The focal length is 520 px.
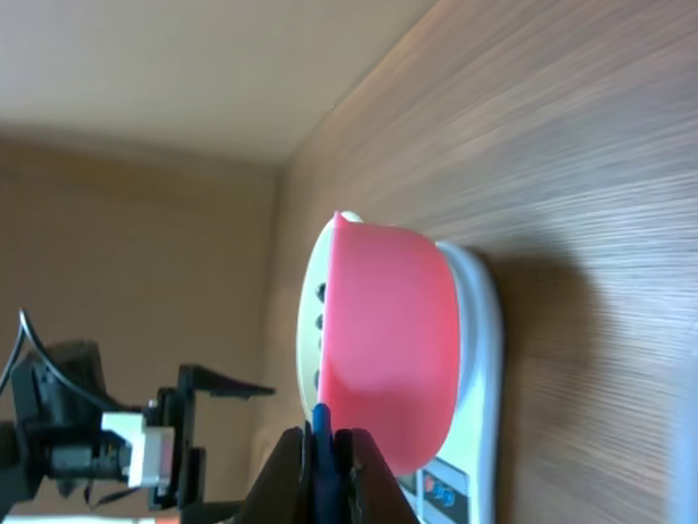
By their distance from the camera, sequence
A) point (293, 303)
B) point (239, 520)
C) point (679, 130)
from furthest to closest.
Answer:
1. point (293, 303)
2. point (679, 130)
3. point (239, 520)

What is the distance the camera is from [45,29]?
62.7cm

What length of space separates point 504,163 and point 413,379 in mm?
286

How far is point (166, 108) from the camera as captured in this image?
0.845 m

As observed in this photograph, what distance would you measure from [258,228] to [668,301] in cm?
94.7

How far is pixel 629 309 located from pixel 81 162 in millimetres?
1033

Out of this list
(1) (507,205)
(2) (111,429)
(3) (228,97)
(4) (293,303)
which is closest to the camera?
(1) (507,205)

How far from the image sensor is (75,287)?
3.260ft

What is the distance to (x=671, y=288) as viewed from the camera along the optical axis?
0.806 ft

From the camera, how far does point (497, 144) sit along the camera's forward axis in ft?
1.270

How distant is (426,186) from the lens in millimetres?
486

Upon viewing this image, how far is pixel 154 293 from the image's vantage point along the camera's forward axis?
41.01 inches

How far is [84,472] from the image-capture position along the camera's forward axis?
1.406ft

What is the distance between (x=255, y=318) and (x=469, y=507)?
0.829 meters

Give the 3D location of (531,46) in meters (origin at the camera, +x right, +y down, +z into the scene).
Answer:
(0.127, -0.151, 0.364)

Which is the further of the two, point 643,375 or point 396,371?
point 643,375

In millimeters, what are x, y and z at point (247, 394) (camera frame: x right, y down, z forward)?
(-94, 123, 471)

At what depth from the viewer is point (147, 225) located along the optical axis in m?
1.045

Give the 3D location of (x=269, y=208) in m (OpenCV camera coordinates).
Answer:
(-0.175, -0.118, 1.130)

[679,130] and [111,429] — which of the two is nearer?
[679,130]

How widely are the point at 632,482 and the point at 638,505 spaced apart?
0.011 metres

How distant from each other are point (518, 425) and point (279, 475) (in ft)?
0.969

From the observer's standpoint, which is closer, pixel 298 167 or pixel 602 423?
pixel 602 423
